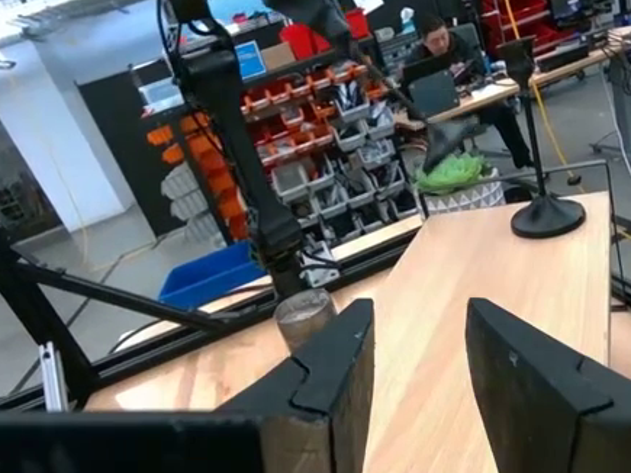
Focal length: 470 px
Please tell me the depth of the spot at (563, 67) as seen from the camera.
[1] 2.4 m
[2] 4.8 m
[3] 1.2 m
[4] 9.8 m
-> [1] 2.4 m
Please tell me the depth of the spot at (222, 31) as seen from the camera.
[1] 0.7 m
[2] 0.3 m
[3] 0.4 m
[4] 0.2 m
-> [1] 0.7 m
Please tell me the depth of the spot at (369, 158) as seen from the camera.
[1] 1.2 m
[2] 2.5 m
-> [2] 2.5 m
